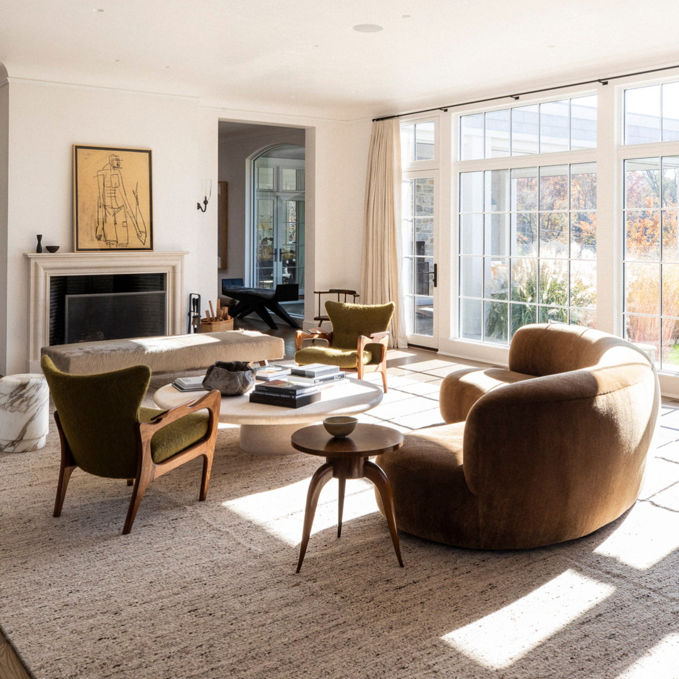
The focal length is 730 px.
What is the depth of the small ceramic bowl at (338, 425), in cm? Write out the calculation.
Endpoints: (322, 424), (357, 424)
Real size ~ 14.6 cm
Size in pixels = 357 - 322 = 35 px
Depth = focal length * real size / size in pixels = 730 * 14.6 / 35 = 304.5 cm
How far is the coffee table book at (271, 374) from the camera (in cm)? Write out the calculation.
Endpoints: (255, 373), (290, 373)
Real size ~ 22.5 cm
Size in pixels = 290 - 255 = 35 px
Depth = focal length * real size / size in pixels = 730 * 22.5 / 35 = 469.3 cm
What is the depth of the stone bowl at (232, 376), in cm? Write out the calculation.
Endpoints: (202, 381), (255, 381)
Real size ~ 31.6 cm
Size in pixels = 255 - 202 = 53 px
Depth = focal length * real size / size in pixels = 730 * 31.6 / 53 = 435.2 cm
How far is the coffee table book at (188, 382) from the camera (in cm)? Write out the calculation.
Endpoints: (172, 383), (203, 380)
Real size ~ 19.4 cm
Size in pixels = sqrt((203 - 172)**2 + (383 - 380)**2) = 31 px
Depth = focal length * real size / size in pixels = 730 * 19.4 / 31 = 456.8 cm
